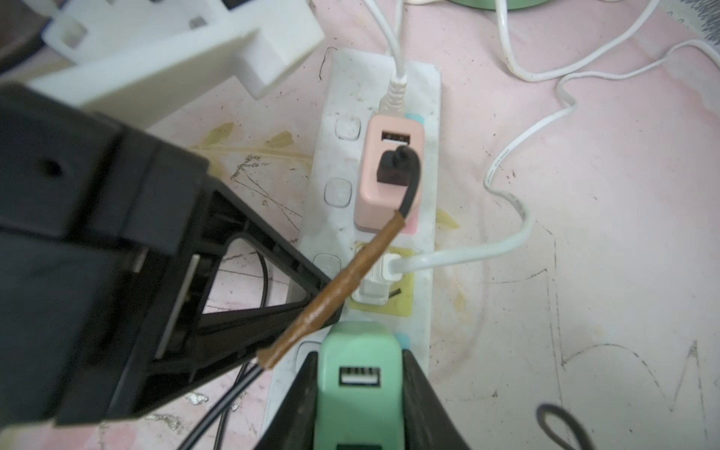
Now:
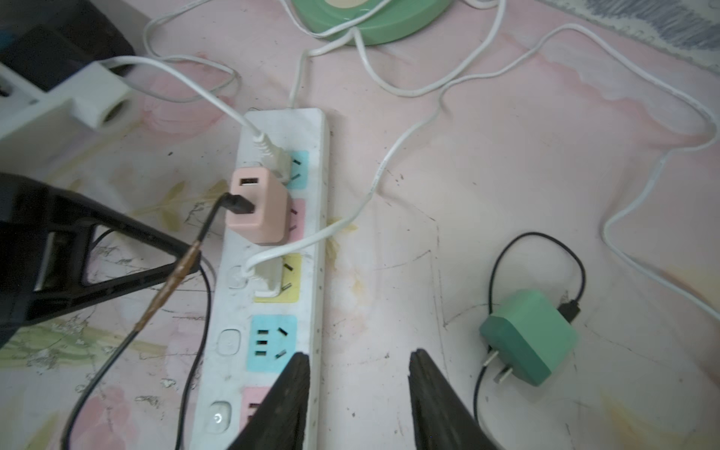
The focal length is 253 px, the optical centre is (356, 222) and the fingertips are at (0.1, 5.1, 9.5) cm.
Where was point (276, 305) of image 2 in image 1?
[380, 316]
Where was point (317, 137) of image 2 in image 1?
[435, 101]
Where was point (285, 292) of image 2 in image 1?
[392, 301]
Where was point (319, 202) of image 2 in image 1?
[436, 186]
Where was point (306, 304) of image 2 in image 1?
[422, 321]
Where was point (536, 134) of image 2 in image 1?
[660, 155]
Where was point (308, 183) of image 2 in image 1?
[424, 159]
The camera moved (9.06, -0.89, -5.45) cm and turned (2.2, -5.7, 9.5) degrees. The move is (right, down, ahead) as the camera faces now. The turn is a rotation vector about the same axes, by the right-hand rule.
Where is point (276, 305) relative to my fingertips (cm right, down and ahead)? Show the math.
Same point in image 1: (380, 316)
Lens distortion: small
Without the rotation = (380, 316) rotated by (-2.2, 5.7, -9.5) degrees = (423, 321)
Shift in x = 423 - 276 = 147 px
Pixels from centre = 423 - 356 = 67 px
Depth = (focal length * move right - pixels from centre * move ahead) / shift = (253 * 9.06 - 67 * (-5.45)) / 147 = (2292.18 - (-365.15)) / 147 = 2657.33 / 147 = 18.1 cm
Right of the camera ≈ -5.7 cm
Down from the camera ≈ 5.5 cm
From the fingertips = (right, down, depth) - fingertips = (-5.7, 5.5, 18.1) - (0.1, 5.1, 9.5) = (-5.8, 0.4, 8.6) cm
Between the fingers? no
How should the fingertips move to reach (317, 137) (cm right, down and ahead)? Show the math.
Same point in image 1: (435, 101)
Lens distortion: small
Without the rotation = (435, 101) rotated by (-2.2, 5.7, -9.5) degrees = (441, 95)
Shift in x = 441 - 317 = 124 px
Pixels from centre = 441 - 356 = 85 px
Depth = (focal length * move right - pixels from centre * move ahead) / shift = (253 * 9.06 - 85 * (-5.45)) / 124 = (2292.18 - (-463.25)) / 124 = 2755.43 / 124 = 22.2 cm
Right of the camera ≈ -3.4 cm
Down from the camera ≈ -7.0 cm
From the fingertips = (right, down, depth) - fingertips = (-3.4, -7.0, 22.2) - (0.1, 5.1, 9.5) = (-3.5, -12.1, 12.7) cm
Between the fingers? no
